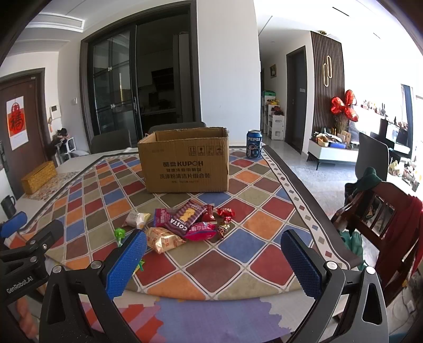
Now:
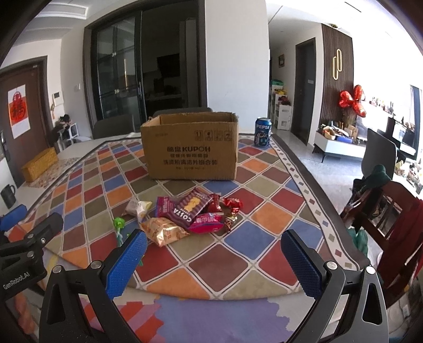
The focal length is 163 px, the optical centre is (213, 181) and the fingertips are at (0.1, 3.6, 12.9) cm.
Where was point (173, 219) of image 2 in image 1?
[170, 228]
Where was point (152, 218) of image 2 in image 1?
[151, 228]
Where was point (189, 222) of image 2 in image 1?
[184, 230]
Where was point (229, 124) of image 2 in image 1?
[220, 139]
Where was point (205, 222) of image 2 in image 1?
[200, 230]
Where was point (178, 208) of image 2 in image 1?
[174, 218]
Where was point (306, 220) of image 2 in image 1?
[296, 225]
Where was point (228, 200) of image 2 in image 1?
[221, 210]
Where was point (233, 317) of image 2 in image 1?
[229, 316]
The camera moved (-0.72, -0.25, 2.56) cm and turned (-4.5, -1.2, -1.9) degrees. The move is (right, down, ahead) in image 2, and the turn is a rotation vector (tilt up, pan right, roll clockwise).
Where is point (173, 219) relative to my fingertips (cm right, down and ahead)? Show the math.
Same point in image 1: (170, 228)
Lens distortion: small
Corrected for the turn = (170, 228) rotated by (4.5, 1.2, 1.9) degrees = (173, 213)
Shift in y = 213 − 219 = -6 px, too small to triangulate
Depth by eye ≈ 27.2 cm
Right of the camera ≈ -7.0 cm
Down from the camera ≈ 6.5 cm
Offset = (right, down, depth) − fingertips = (-7.0, 6.5, 27.2) − (0.1, 3.6, 12.9) = (-7.1, 2.9, 14.3) cm
Would closing now pinch that exact spot? no
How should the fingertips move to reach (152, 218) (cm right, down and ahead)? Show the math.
Same point in image 1: (151, 228)
Lens distortion: small
Corrected for the turn = (151, 228) rotated by (4.5, 1.2, 1.9) degrees = (155, 212)
Shift in y = 212 − 218 = -6 px, too small to triangulate
Depth by eye ≈ 25.0 cm
Right of the camera ≈ -10.0 cm
Down from the camera ≈ 6.1 cm
Offset = (right, down, depth) − fingertips = (-10.0, 6.1, 25.0) − (0.1, 3.6, 12.9) = (-10.1, 2.5, 12.1) cm
Would closing now pinch that exact spot? no
